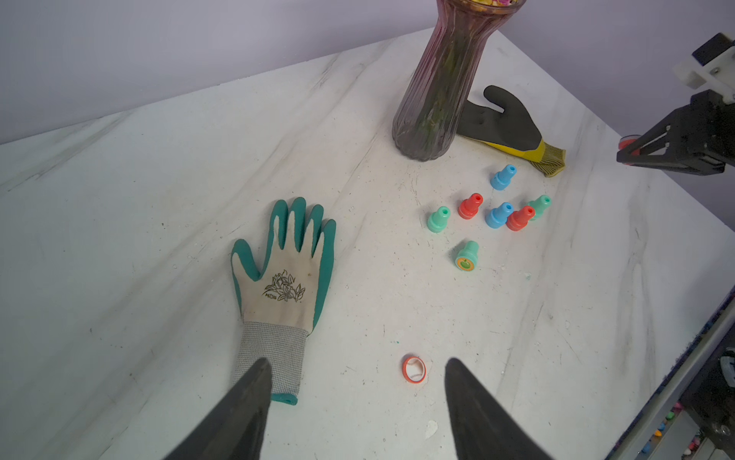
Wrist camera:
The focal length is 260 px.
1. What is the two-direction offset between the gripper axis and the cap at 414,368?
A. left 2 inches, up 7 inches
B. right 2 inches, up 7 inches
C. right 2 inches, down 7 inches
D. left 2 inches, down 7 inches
C
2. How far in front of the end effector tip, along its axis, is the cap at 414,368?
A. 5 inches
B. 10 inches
A
